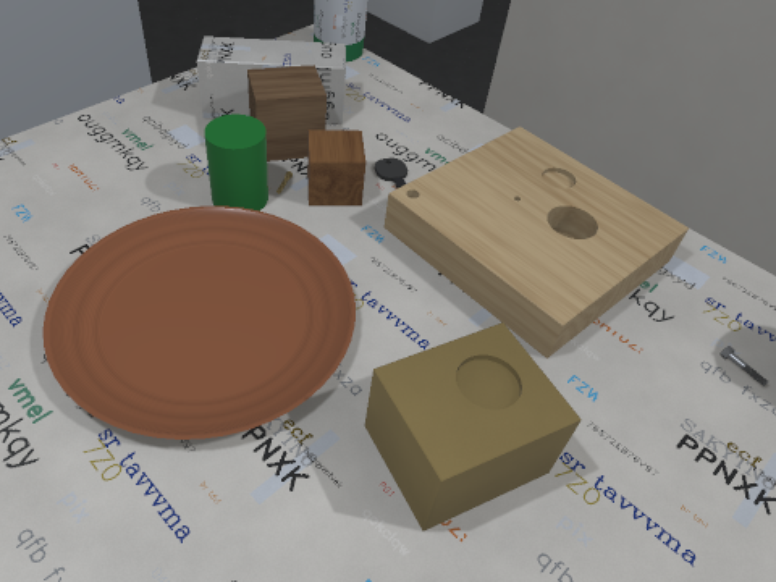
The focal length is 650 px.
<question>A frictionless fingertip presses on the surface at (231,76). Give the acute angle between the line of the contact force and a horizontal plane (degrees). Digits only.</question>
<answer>0</answer>
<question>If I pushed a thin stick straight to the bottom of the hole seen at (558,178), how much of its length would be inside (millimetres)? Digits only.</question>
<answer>3</answer>
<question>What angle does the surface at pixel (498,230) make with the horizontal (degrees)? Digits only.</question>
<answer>0</answer>
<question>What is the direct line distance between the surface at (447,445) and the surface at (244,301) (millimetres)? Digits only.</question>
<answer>148</answer>
